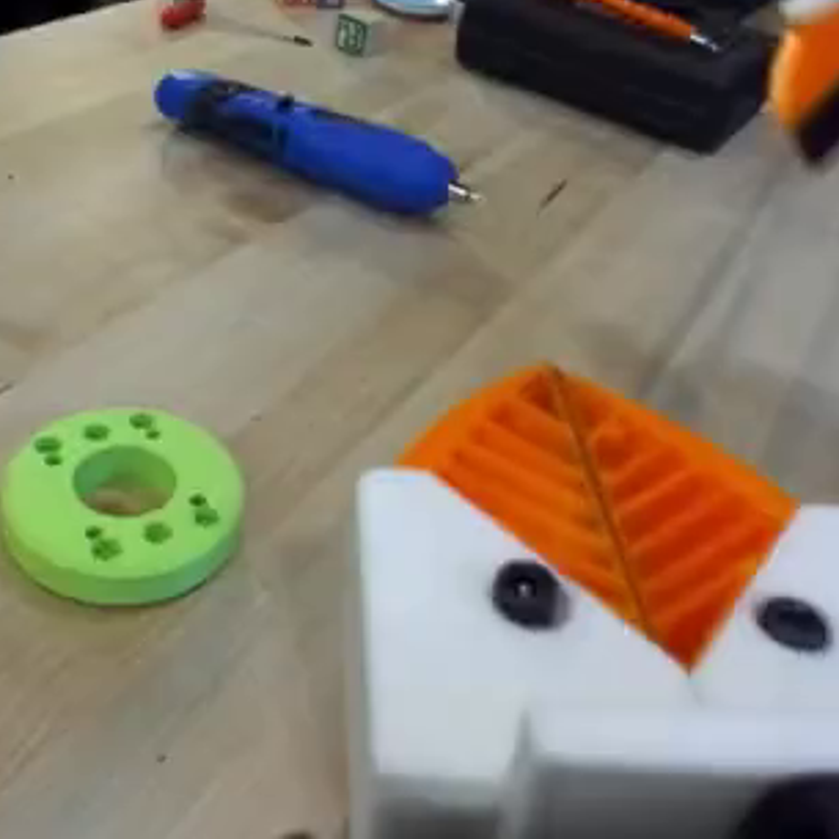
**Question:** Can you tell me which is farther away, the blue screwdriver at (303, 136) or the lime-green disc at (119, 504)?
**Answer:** blue screwdriver

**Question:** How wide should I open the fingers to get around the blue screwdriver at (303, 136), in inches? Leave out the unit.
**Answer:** 1.8

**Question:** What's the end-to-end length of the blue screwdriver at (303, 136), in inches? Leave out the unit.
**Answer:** 8.5

